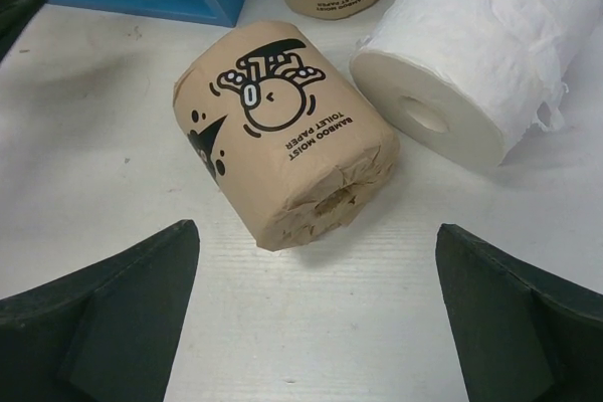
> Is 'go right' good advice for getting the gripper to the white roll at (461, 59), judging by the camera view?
yes
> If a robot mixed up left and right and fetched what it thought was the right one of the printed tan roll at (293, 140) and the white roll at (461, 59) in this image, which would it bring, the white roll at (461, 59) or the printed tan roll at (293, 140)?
the printed tan roll
